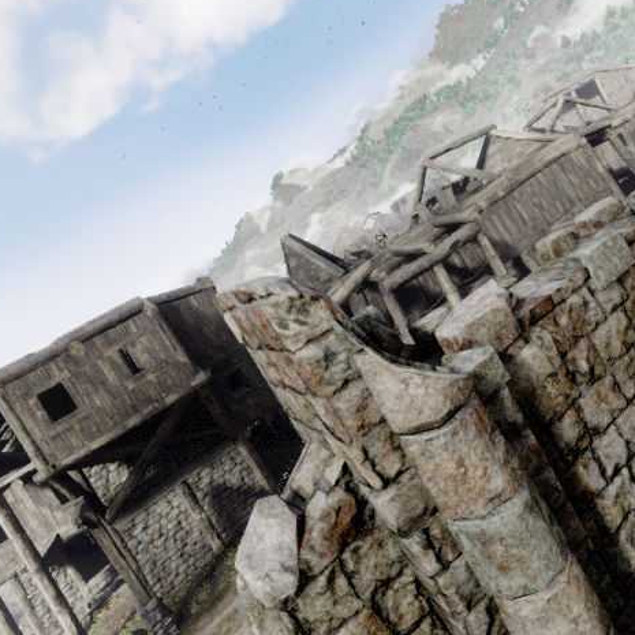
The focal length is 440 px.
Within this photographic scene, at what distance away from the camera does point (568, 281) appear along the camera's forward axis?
13.1 feet

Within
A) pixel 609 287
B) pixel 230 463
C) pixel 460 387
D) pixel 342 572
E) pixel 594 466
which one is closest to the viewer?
pixel 460 387

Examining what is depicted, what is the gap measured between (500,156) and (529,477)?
2615 centimetres

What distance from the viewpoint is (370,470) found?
277cm

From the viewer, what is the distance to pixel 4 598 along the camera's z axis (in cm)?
3182

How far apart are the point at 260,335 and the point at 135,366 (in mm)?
20794

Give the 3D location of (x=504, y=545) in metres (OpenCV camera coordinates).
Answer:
(1.21, 1.46, 2.79)

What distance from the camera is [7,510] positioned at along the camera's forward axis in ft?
46.0

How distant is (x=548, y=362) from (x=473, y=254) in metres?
15.8

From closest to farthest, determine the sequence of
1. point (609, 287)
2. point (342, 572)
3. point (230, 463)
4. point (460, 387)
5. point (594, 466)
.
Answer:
1. point (460, 387)
2. point (342, 572)
3. point (594, 466)
4. point (609, 287)
5. point (230, 463)

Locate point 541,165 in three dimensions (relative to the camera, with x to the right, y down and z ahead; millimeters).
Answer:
(10458, -7082, 19875)

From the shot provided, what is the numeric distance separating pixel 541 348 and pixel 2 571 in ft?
65.0

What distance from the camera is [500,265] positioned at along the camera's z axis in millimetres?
16144

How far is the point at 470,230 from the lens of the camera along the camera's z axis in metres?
16.0

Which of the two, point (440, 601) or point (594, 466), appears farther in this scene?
point (594, 466)

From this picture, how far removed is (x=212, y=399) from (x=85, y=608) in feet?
37.6

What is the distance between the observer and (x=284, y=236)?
2136cm

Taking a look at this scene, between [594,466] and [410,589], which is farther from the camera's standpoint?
[594,466]

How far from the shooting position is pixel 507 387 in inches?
127

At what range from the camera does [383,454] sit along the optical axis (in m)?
2.80

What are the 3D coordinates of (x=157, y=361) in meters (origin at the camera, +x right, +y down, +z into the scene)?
(-4.84, 1.31, 13.50)

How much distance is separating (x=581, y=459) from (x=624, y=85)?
5496 cm

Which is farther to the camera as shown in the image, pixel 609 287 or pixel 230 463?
pixel 230 463
